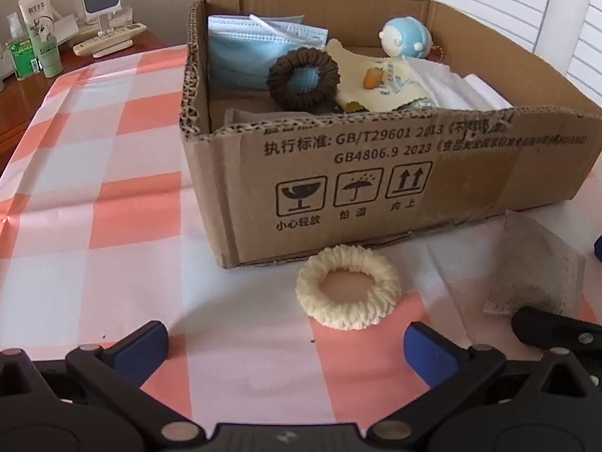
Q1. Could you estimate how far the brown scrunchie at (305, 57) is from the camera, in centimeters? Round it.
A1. 21 cm

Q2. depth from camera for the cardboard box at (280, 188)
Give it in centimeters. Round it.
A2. 14 cm

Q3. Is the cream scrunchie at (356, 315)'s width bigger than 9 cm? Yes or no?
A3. no

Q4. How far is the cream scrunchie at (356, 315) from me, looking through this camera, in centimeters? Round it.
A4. 15 cm

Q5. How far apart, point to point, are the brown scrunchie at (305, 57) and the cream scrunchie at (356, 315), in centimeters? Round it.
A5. 16 cm

